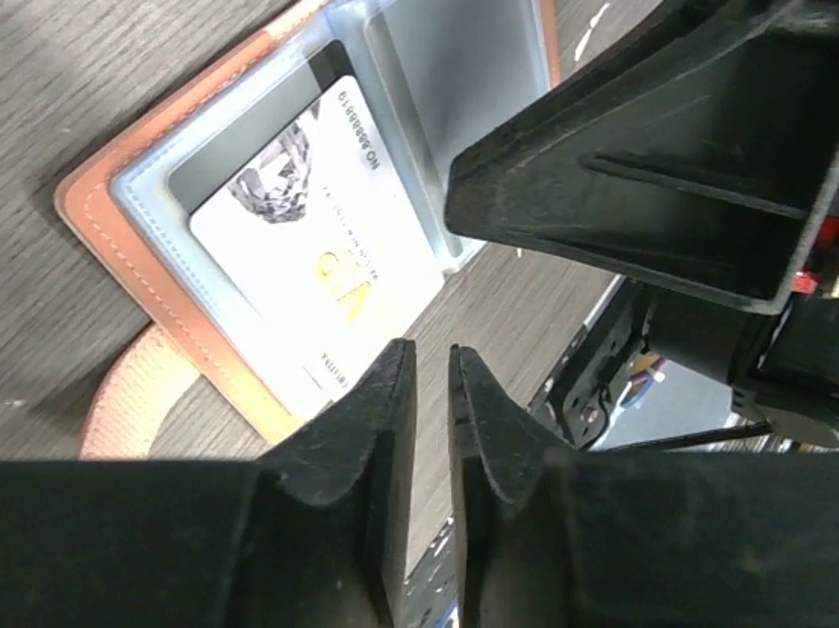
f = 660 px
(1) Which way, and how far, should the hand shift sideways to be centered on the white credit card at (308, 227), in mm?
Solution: 31 millimetres left
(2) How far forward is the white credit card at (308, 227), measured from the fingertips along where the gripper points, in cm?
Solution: 3.3 centimetres
